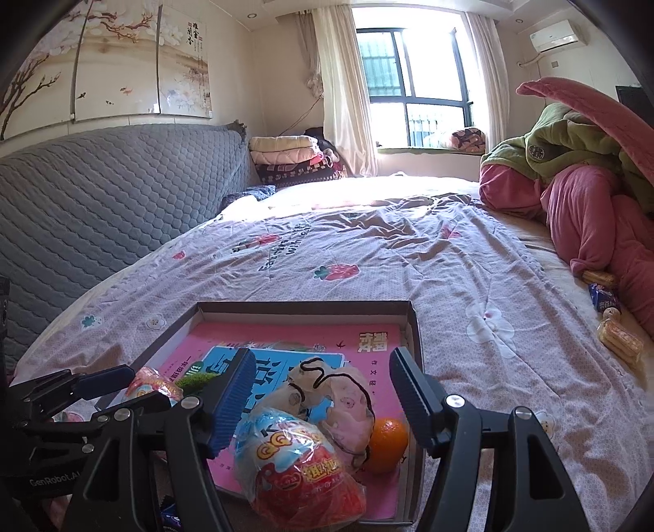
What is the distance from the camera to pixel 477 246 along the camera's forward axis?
16.84 inches

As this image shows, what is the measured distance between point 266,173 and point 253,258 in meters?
1.52

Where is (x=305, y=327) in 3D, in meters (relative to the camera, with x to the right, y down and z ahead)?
(-0.024, 0.050, 0.304)

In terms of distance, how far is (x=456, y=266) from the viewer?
15.08 inches

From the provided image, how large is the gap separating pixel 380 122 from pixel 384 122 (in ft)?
0.17

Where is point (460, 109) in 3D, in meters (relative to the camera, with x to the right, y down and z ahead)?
(1.861, -2.431, 2.420)

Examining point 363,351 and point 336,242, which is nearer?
point 363,351

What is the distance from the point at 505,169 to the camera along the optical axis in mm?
611

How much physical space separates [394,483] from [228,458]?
0.12 metres

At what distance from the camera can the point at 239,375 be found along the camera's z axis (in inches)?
3.77

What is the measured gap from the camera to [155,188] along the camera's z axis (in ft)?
2.70

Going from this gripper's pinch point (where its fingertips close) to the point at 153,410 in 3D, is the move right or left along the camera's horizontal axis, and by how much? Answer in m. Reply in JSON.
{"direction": "left", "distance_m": 0.104}

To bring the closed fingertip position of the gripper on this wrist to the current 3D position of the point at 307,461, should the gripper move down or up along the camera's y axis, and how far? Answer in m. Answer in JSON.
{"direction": "down", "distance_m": 0.037}

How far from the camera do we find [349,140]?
7.355 feet

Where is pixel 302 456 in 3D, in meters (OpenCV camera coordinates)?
(-0.009, 0.072, 0.090)

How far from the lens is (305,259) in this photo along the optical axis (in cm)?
48.5

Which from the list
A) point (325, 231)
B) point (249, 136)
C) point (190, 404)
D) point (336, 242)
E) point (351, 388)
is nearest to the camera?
point (190, 404)

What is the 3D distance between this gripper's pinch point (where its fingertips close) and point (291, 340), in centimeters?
16.3

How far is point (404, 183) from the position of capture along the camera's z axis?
3.527ft

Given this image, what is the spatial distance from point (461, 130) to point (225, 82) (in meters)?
2.45

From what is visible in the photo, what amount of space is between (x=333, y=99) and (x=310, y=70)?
0.52 m

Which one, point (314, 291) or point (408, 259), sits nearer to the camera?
point (314, 291)

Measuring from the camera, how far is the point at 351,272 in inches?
16.65

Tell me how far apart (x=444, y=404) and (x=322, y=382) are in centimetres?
8.5

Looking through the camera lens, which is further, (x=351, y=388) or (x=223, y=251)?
(x=223, y=251)

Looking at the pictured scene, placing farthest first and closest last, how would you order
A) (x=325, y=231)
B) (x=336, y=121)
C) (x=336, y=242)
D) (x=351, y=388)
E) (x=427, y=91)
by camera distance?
(x=427, y=91)
(x=336, y=121)
(x=325, y=231)
(x=336, y=242)
(x=351, y=388)

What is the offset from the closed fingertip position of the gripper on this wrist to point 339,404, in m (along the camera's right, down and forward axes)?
(0.008, 0.030, 0.001)
